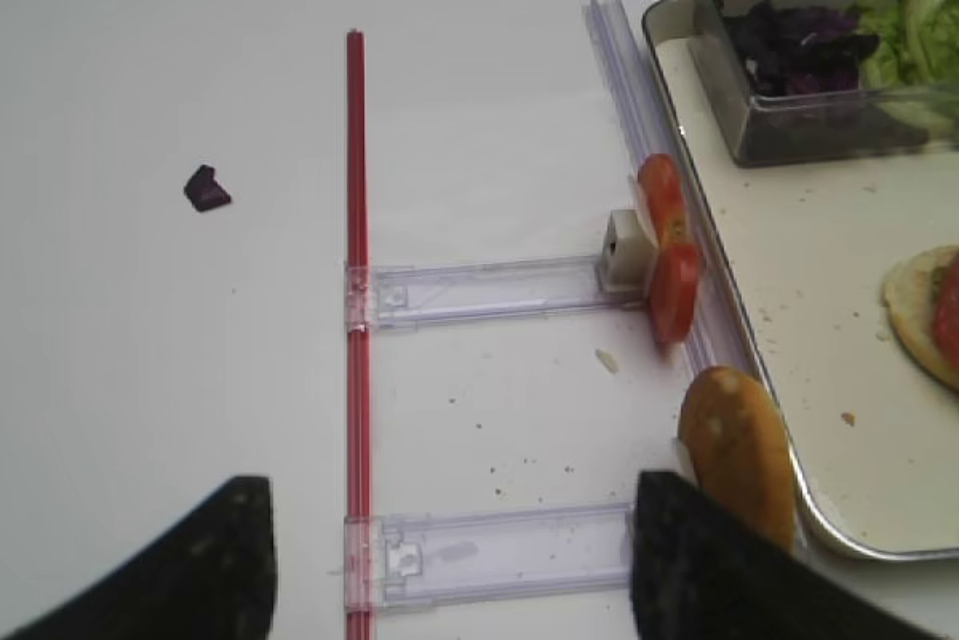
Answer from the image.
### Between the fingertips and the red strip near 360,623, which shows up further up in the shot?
The fingertips

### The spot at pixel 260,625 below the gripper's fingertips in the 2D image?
Yes

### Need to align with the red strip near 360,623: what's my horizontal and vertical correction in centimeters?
Left 3.5 centimetres and down 15.1 centimetres

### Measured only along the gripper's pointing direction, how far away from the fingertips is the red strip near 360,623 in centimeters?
About 15.3 centimetres

